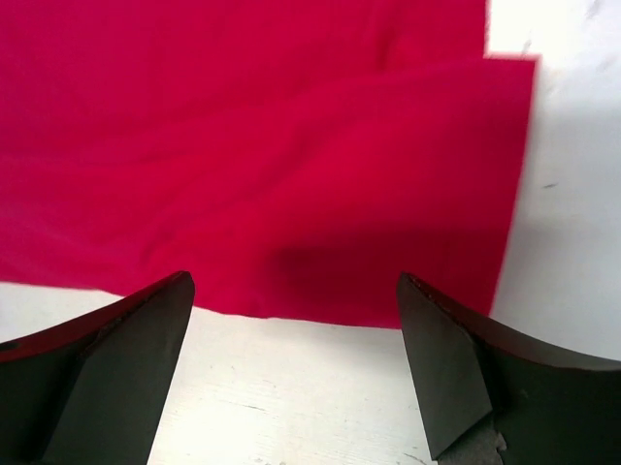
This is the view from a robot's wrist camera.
**What's the distance to the red t-shirt seen at x=272, y=165 from the camera position? A rough figure will do. Don't use digits.**
twenty centimetres

**Checking: how far is the spot at pixel x=427, y=70 from my camera right now? A rough figure will do. Don't use digits.**
sixteen centimetres

**Ranking the spot at pixel x=18, y=44 and the spot at pixel x=501, y=384 by distance from the camera, which comes out farther?**
the spot at pixel x=18, y=44

**Which lies at a shorter distance from the camera: the spot at pixel x=151, y=98 or the spot at pixel x=28, y=426?**
the spot at pixel x=28, y=426

**Assess if the spot at pixel x=454, y=67 is at a larger distance from the camera than the spot at pixel x=136, y=168. Write 1 for yes and 0 for no.**
0

